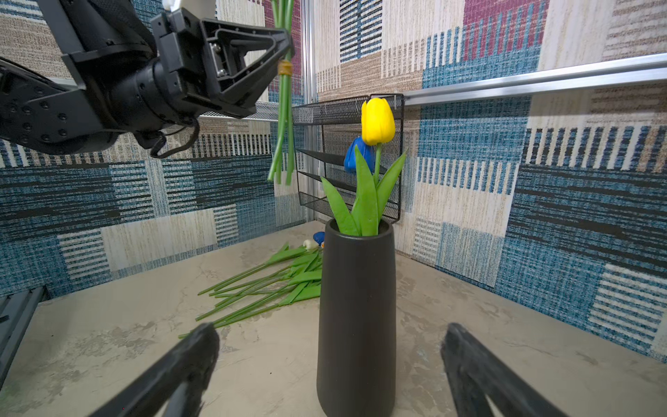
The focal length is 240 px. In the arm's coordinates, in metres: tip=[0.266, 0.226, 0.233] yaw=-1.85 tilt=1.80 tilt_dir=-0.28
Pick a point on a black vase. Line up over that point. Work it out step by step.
Black vase: at (357, 299)
Going straight down, the gripper lands: below the picture
Offset right in the picture ≈ 0.028 m
Offset up in the picture ≈ 0.118 m
Picture right, in the arm's axes = (cos(yaw), sin(yaw)) = (cos(-1.85), sin(-1.85)) = (-0.276, -0.961)
Picture up, in the arm's axes = (-sin(yaw), cos(yaw)) = (0.961, -0.276)
Move = offset right × picture right + offset up × picture up = 0.028 × (-0.276, -0.961) + 0.118 × (0.961, -0.276) = (0.106, -0.059) m
Target = tip + move = (0.266, 0.226) + (0.106, -0.059) = (0.372, 0.167) m
Length of the move = √(0.106² + (-0.059)²) = 0.121 m
Lined up before the move (within 0.02 m)? 0.121 ≥ 0.02, so no
